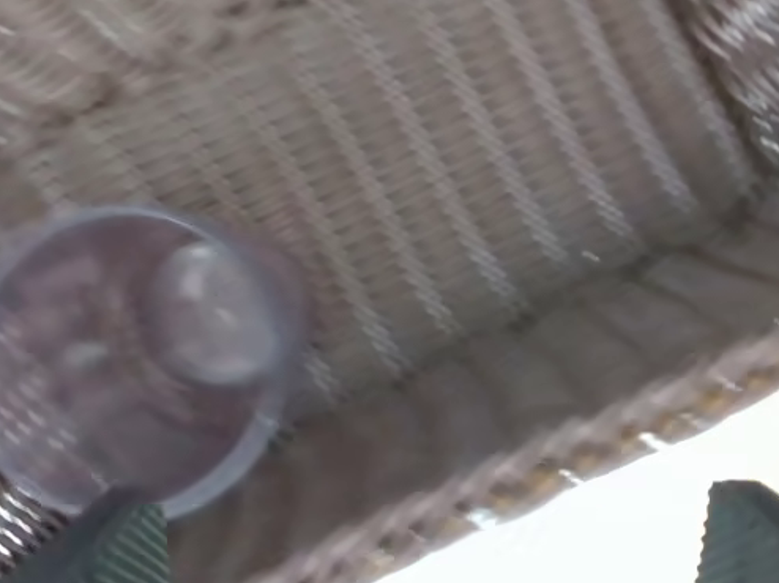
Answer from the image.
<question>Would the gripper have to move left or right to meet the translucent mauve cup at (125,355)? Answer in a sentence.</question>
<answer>Aligning the TCP with the translucent mauve cup at (125,355) requires a shift to the left.</answer>
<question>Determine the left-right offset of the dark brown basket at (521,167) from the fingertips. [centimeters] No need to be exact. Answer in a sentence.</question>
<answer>Laterally, the dark brown basket at (521,167) lies away from the gripper tips by 4 centimeters to the right.</answer>
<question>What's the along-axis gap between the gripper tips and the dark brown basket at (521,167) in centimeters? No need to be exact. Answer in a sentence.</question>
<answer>Projected onto the approach axis, the distance from the fingertips to the dark brown basket at (521,167) comes to 19 centimeters.</answer>
